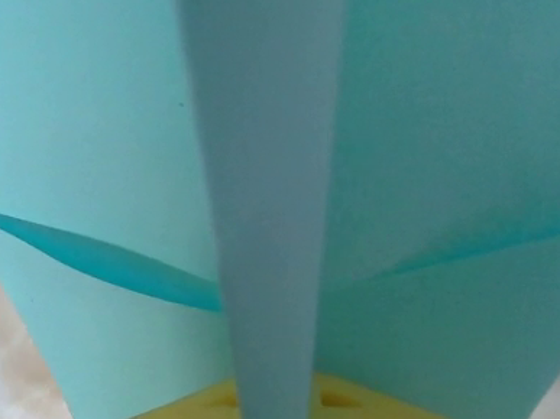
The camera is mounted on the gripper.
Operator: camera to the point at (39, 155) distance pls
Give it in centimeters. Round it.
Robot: 11 centimeters
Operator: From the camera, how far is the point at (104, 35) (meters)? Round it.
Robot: 0.11 meters
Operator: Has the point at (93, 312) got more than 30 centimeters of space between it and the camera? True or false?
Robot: False
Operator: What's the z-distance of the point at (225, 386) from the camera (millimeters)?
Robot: 84 millimeters
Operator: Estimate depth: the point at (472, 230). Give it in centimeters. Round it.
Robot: 10 centimeters
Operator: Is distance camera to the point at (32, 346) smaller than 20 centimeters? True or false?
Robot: True
